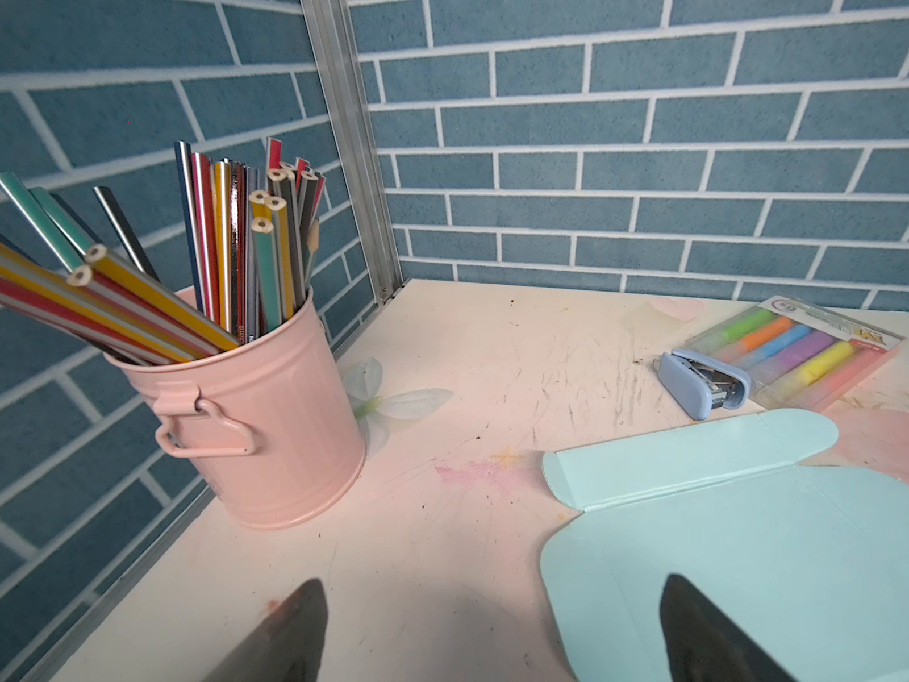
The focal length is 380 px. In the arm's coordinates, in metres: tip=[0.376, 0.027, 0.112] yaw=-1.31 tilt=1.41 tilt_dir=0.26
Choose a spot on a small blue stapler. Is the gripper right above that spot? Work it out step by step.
Small blue stapler: at (702, 385)
Spot straight below the gripper: below the picture
Gap right in the picture ≈ 0.151 m
Gap up in the picture ≈ 0.166 m
Picture right, in the arm's axes = (cos(yaw), sin(yaw)) = (cos(-1.31), sin(-1.31)) = (0.258, -0.966)
Picture up, in the arm's axes = (-sin(yaw), cos(yaw)) = (0.966, 0.258)
Move = gap right × picture right + gap up × picture up = 0.151 × (0.258, -0.966) + 0.166 × (0.966, 0.258) = (0.199, -0.103) m
Target = tip + move = (0.376, 0.027) + (0.199, -0.103) = (0.575, -0.076) m
Length of the move = √(0.199² + (-0.103)²) = 0.224 m
Lined up (within 0.02 m)? 0.224 ≥ 0.02, so no
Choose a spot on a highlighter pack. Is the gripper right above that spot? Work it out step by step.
Highlighter pack: at (799, 353)
Spot straight below the gripper: below the picture
Gap right in the picture ≈ 0.250 m
Gap up in the picture ≈ 0.209 m
Picture right, in the arm's axes = (cos(yaw), sin(yaw)) = (cos(-1.31), sin(-1.31)) = (0.258, -0.966)
Picture up, in the arm's axes = (-sin(yaw), cos(yaw)) = (0.966, 0.258)
Move = gap right × picture right + gap up × picture up = 0.250 × (0.258, -0.966) + 0.209 × (0.966, 0.258) = (0.266, -0.188) m
Target = tip + move = (0.376, 0.027) + (0.266, -0.188) = (0.642, -0.161) m
Length of the move = √(0.266² + (-0.188)²) = 0.326 m
Lined up (within 0.02 m)? 0.326 ≥ 0.02, so no
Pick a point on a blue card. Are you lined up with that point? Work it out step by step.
Blue card: at (787, 561)
Spot straight below the gripper: below the picture
Gap right in the picture ≈ 0.157 m
Gap up in the picture ≈ 0.061 m
Picture right, in the arm's axes = (cos(yaw), sin(yaw)) = (cos(-1.31), sin(-1.31)) = (0.258, -0.966)
Picture up, in the arm's axes = (-sin(yaw), cos(yaw)) = (0.966, 0.258)
Move = gap right × picture right + gap up × picture up = 0.157 × (0.258, -0.966) + 0.061 × (0.966, 0.258) = (0.099, -0.136) m
Target = tip + move = (0.376, 0.027) + (0.099, -0.136) = (0.475, -0.109) m
Length of the move = √(0.099² + (-0.136)²) = 0.168 m
Lined up (within 0.02 m)? 0.168 ≥ 0.02, so no
